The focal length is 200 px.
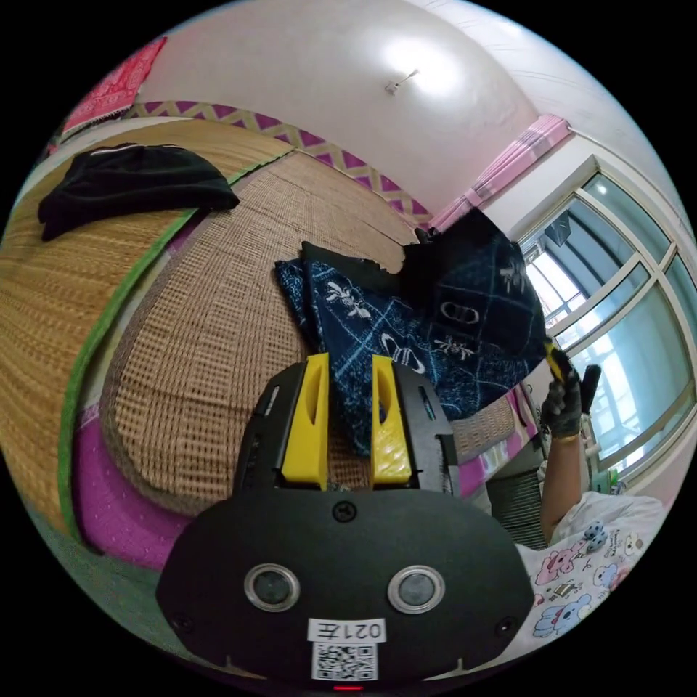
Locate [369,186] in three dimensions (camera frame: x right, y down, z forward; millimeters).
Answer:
(173, -1560, 1517)

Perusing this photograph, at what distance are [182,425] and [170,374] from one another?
45 mm

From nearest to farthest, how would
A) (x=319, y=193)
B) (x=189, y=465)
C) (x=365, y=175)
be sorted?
(x=189, y=465) → (x=319, y=193) → (x=365, y=175)

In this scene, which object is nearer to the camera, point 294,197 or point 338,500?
point 338,500

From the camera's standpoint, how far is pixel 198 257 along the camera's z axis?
19.9cm

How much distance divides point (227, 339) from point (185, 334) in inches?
1.69

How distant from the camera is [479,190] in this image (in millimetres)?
1280

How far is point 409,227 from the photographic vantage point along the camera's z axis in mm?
1321

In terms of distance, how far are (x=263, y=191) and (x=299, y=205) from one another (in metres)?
0.10

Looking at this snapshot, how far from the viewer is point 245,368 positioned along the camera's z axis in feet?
0.59

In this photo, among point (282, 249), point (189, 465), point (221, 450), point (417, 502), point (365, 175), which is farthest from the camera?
point (365, 175)

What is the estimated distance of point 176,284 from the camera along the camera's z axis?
167 millimetres

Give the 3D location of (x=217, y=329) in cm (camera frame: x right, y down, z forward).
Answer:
(-13.5, -2.5, 17.9)

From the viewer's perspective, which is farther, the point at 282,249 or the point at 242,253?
the point at 282,249

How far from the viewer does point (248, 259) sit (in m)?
0.25

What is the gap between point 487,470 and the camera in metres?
0.35

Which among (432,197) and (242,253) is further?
(432,197)

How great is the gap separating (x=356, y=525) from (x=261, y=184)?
2.100 feet

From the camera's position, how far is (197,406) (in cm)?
13.5

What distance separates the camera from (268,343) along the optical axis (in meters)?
0.21

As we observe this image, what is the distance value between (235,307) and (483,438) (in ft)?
1.72

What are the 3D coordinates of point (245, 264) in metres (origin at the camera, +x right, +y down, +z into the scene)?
(-0.146, -0.123, 0.242)

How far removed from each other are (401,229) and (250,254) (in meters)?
1.08
